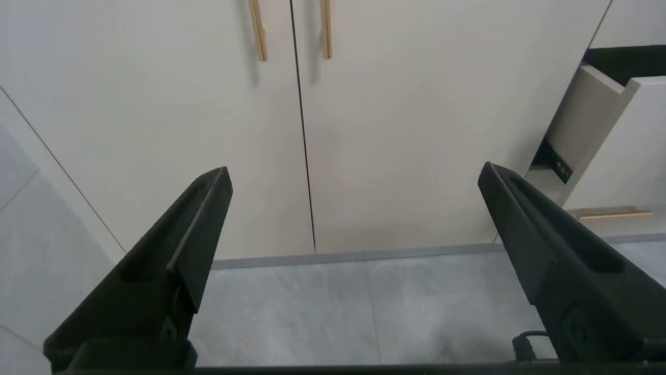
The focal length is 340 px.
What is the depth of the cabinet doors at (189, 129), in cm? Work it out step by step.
Real span ≈ 37.6 cm
Endpoints: (34, 129), (301, 129)
Span in pixels = 301 − 34 = 267 px
Distance from the camera = focal length × real span / span in pixels = 340 × 37.6 / 267 = 47.9 cm
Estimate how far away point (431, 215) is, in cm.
67.2
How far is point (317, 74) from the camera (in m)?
0.452
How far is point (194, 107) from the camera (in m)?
0.471
